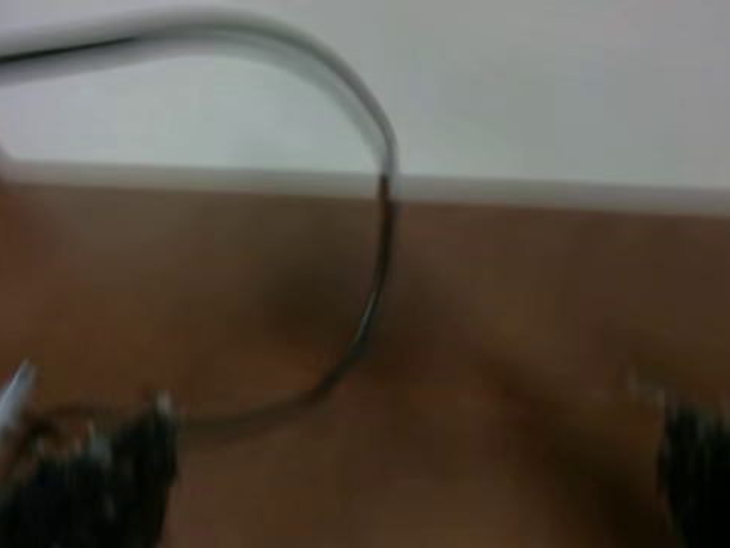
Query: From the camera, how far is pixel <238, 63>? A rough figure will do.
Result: The depth is 66 cm.
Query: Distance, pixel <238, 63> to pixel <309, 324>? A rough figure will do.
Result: Roughly 36 cm in a straight line.
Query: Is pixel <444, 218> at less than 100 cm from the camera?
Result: yep
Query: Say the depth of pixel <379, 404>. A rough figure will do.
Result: It's roughly 46 cm from the lens.
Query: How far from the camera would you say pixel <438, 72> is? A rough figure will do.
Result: I'd say 57 cm.
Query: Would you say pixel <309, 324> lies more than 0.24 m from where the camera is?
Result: yep
